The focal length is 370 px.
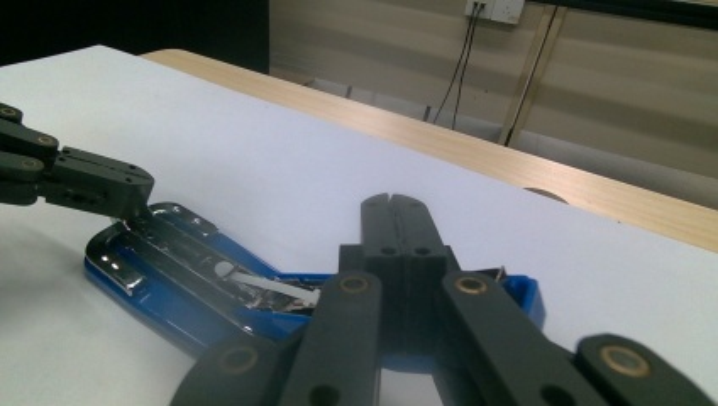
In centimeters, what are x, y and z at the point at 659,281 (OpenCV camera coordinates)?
(17.6, 4.6, 21.3)

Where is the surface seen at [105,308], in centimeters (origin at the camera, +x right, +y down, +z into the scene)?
(-12.1, 5.1, 17.5)

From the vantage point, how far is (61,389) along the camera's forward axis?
14.6 centimetres

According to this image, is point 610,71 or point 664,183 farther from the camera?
point 664,183

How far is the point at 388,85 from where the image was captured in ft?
4.67

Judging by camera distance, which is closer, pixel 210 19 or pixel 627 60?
pixel 210 19

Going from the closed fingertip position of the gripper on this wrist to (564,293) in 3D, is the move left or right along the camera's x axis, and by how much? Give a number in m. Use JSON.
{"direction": "right", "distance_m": 0.105}

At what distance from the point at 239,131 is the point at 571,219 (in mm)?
269

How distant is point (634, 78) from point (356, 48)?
91.9 centimetres

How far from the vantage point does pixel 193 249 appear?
0.18m

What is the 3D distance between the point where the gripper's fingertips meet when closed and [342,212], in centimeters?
13.3

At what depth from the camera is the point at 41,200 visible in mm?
232

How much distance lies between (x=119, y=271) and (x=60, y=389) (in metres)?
0.05

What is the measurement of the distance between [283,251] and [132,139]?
0.18 metres

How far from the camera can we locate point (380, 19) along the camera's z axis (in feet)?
4.29

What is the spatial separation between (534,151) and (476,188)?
1234 mm

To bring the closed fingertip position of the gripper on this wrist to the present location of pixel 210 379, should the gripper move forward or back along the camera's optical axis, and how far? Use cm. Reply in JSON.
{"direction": "back", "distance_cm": 6.4}

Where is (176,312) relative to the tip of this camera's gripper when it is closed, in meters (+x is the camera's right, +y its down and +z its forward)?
(-0.090, 0.043, 0.052)

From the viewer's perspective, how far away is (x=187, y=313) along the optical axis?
0.538 ft

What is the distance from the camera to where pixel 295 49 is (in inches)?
59.48

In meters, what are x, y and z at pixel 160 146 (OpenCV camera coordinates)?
(-0.158, -0.045, 0.291)

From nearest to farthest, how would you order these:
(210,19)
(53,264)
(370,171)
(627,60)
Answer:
1. (53,264)
2. (370,171)
3. (210,19)
4. (627,60)

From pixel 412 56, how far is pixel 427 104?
182 mm

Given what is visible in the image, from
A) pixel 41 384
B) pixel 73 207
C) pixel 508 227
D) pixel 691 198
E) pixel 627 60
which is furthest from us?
pixel 691 198

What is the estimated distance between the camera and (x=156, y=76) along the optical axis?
15.66 inches

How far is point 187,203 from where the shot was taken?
9.43 inches

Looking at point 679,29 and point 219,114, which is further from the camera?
point 679,29
